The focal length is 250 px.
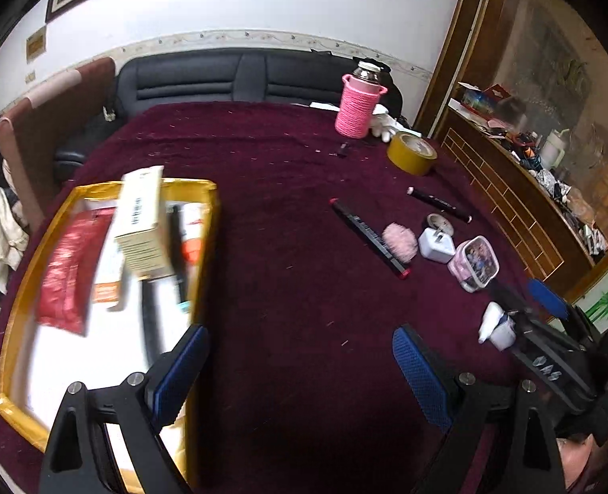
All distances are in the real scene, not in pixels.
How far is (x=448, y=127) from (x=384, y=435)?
1.549 metres

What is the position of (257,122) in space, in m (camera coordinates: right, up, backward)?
(-0.105, 0.281, -0.497)

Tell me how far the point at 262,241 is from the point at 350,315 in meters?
0.131

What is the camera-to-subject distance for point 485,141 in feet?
2.823

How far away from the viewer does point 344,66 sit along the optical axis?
1202 mm

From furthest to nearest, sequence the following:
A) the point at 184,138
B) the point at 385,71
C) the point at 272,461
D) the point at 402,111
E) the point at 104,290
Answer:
the point at 402,111 > the point at 385,71 > the point at 184,138 > the point at 104,290 > the point at 272,461

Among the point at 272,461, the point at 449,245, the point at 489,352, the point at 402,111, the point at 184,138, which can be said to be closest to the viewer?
the point at 272,461

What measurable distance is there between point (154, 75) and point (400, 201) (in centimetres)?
152.2

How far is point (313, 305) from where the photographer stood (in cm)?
24.2

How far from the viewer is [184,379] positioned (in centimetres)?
7.7

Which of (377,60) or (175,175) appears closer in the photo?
(175,175)

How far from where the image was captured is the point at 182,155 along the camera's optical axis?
14.75 inches

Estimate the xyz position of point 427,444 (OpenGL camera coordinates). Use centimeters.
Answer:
(12.2, -19.0, -15.8)

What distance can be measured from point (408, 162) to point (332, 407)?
1.548 feet

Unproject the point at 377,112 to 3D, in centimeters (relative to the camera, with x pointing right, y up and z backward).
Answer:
(18.9, 34.8, -54.3)

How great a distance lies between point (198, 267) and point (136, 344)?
98 mm

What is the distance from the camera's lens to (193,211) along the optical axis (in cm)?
25.6

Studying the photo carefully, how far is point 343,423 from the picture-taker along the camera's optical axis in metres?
0.170

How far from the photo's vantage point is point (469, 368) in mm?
217

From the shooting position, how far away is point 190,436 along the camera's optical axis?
125 millimetres

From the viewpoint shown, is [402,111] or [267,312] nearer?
[267,312]

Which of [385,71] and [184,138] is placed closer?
[184,138]

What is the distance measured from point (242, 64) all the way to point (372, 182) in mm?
1234
